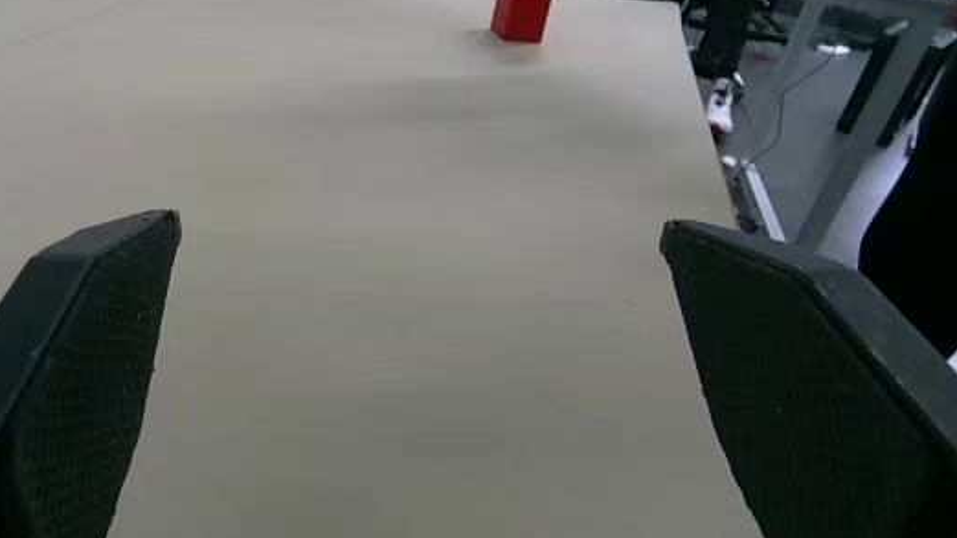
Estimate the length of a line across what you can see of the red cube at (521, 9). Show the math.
Actual size: about 3.9 cm
Endpoints: (497, 4), (547, 16)
Apparent size = sqrt((547 - 497)^2 + (16 - 4)^2) = 51 px
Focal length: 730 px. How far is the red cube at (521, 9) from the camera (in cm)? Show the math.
Distance from the camera = focal length * actual size / apparent size = 730 * 3.9 / 51 = 55.8 cm
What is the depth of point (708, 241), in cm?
9.2
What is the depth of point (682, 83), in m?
0.520
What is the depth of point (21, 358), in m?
0.062
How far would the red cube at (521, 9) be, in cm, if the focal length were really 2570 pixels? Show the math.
Distance from the camera = focal length * actual size / apparent size = 2570 * 3.9 / 51 = 196.5 cm
